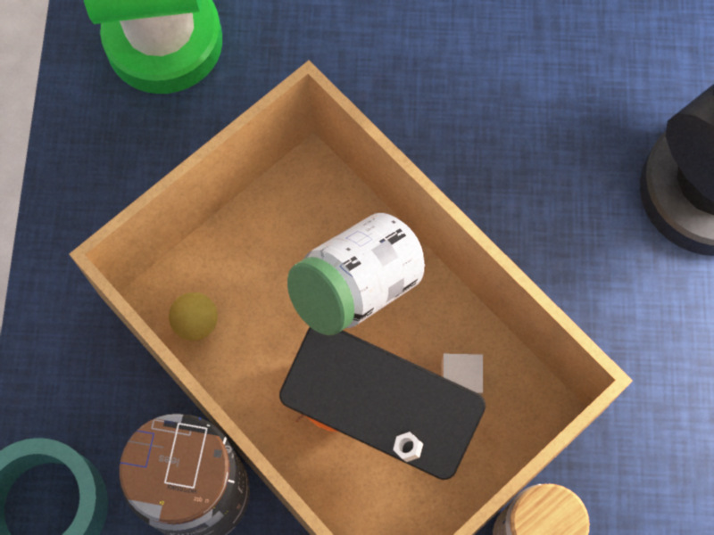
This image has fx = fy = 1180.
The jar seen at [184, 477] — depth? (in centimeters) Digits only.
87.5
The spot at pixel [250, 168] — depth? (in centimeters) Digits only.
107.0
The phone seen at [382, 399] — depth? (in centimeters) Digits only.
94.7
